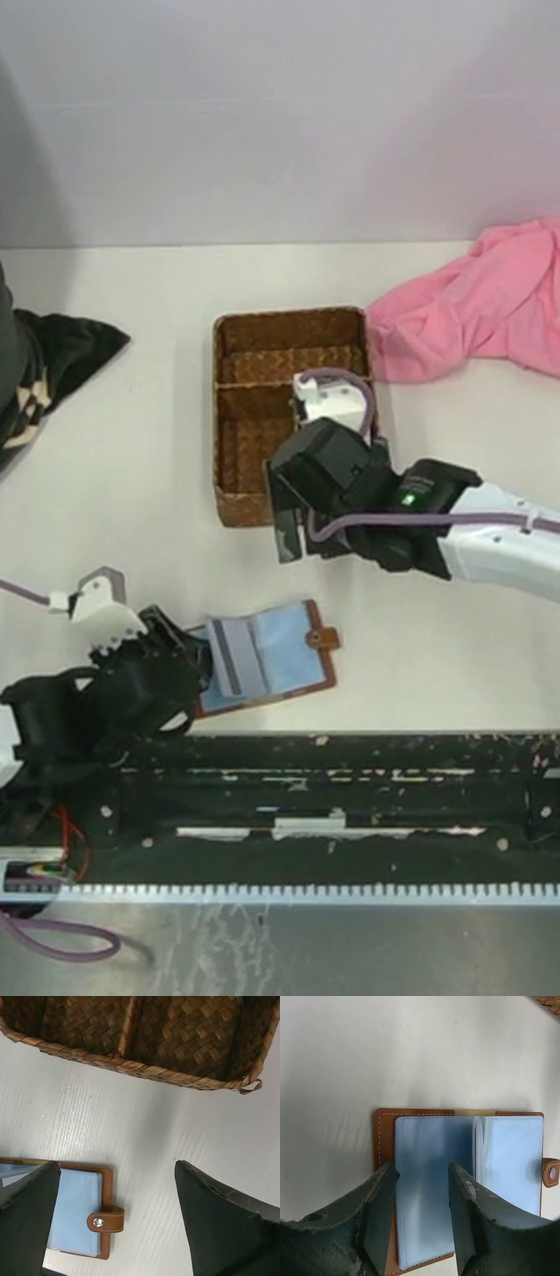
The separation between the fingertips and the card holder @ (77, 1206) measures 6 in.
